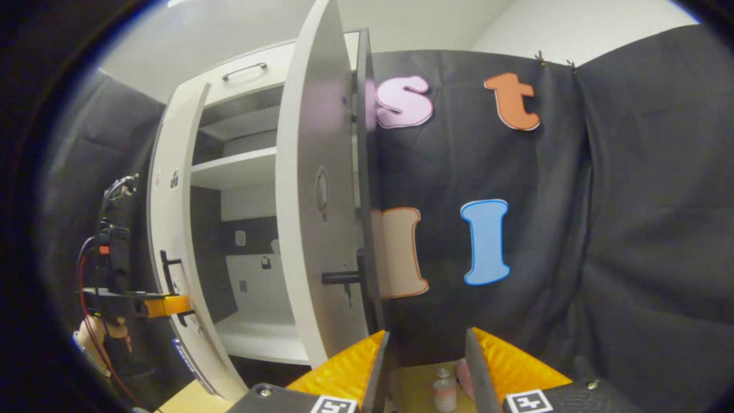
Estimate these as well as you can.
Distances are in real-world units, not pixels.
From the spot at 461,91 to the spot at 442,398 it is 1.044m.
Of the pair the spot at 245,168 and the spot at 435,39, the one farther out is the spot at 435,39.
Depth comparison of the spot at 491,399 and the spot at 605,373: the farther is the spot at 605,373.
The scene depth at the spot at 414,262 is 0.739m.
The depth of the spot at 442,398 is 0.432m.
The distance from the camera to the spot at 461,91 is 0.727m.
